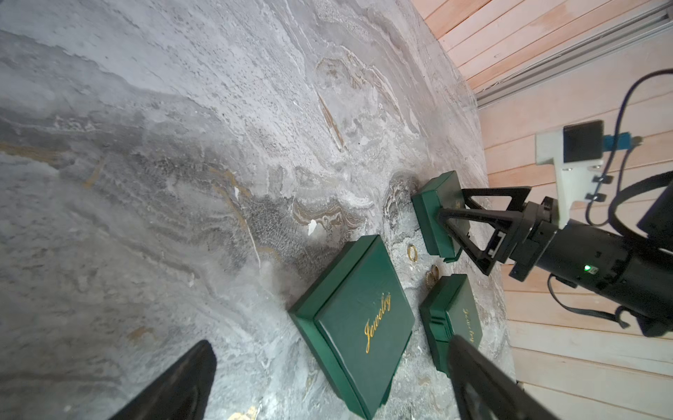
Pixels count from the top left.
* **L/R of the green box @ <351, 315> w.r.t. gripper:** Right
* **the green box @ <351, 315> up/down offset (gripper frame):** Down 3.4 cm
